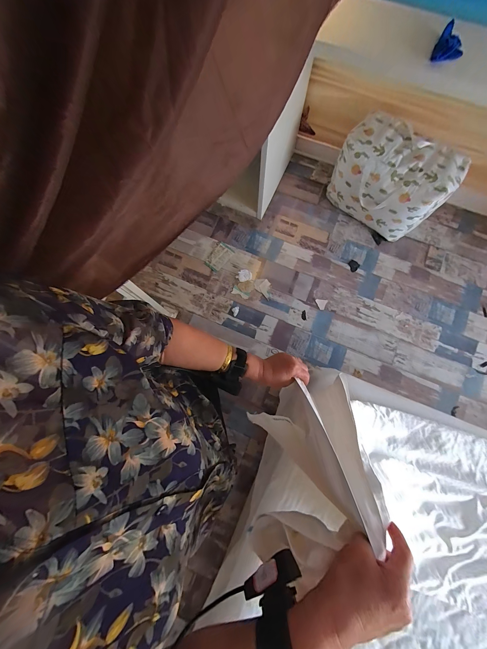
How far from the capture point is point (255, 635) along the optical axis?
253 millimetres

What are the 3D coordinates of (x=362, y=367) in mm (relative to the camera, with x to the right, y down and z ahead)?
(742, 270, 1446)

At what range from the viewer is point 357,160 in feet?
4.379

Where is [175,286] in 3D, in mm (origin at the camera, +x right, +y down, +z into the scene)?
(-455, -255, 1555)

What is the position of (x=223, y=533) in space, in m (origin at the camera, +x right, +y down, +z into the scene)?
(-0.109, 1.116, 1.236)

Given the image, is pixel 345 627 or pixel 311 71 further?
pixel 311 71

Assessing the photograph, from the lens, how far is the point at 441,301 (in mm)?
1529

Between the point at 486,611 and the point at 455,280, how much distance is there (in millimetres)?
1602

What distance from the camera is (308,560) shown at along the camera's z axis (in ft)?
0.985

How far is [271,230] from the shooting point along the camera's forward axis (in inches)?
64.35

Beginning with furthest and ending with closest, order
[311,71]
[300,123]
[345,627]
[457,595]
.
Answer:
[300,123] → [311,71] → [457,595] → [345,627]

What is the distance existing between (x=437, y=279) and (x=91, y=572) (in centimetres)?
205.3

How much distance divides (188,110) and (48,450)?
0.748 m

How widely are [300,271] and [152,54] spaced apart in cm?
133.0

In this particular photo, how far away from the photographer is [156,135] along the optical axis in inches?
15.82

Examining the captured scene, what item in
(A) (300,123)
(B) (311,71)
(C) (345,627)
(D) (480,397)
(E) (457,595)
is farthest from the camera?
(A) (300,123)

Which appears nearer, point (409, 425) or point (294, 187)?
point (409, 425)

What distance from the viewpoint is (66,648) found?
5.68 inches

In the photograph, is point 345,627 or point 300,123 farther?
point 300,123

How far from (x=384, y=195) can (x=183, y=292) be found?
53.72 inches

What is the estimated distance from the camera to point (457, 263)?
1.586m

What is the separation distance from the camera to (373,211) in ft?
4.730

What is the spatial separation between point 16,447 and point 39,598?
0.087 m
